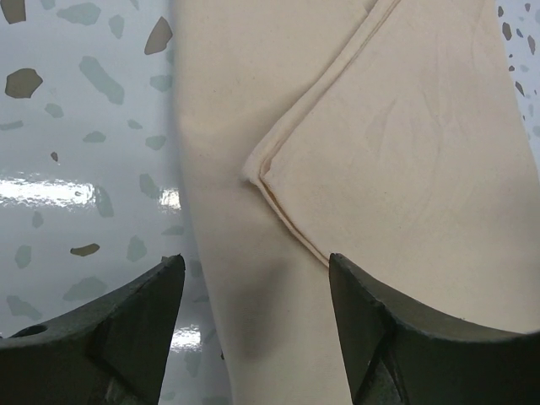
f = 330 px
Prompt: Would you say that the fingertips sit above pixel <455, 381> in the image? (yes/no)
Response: yes

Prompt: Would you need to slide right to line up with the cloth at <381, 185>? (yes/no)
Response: yes

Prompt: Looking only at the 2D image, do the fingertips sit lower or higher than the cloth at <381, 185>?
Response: lower

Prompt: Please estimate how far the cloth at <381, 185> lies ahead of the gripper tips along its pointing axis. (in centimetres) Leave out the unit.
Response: 7.5

